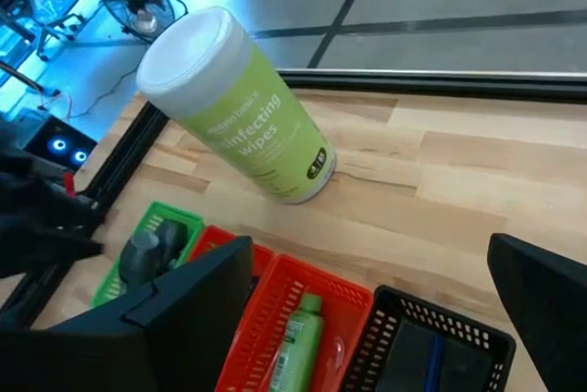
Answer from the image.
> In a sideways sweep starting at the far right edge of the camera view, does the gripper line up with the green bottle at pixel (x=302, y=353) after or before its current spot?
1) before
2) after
2
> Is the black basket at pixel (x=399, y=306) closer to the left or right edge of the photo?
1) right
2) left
1
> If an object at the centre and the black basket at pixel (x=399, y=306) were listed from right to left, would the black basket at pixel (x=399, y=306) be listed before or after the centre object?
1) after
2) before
2
